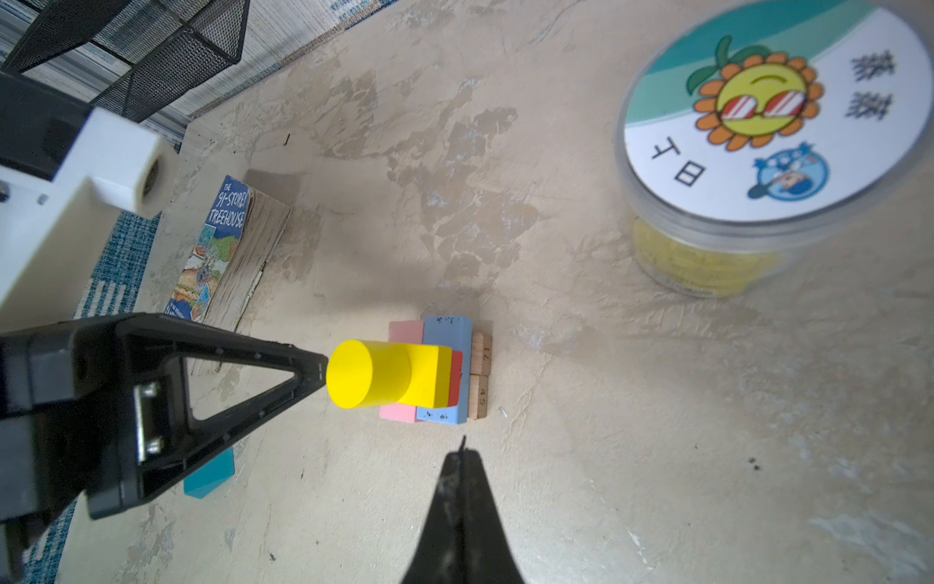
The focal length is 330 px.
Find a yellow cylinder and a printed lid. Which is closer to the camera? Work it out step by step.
Yellow cylinder: at (368, 368), depth ≈ 15.3 cm
Printed lid: at (780, 108), depth ≈ 10.2 cm
Comparison: 10.2 < 15.3
Answer: printed lid
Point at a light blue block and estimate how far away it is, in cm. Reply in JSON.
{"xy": [206, 479], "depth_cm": 30.9}
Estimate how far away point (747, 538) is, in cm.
14.6
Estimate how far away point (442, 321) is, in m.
0.210
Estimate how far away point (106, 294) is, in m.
0.557
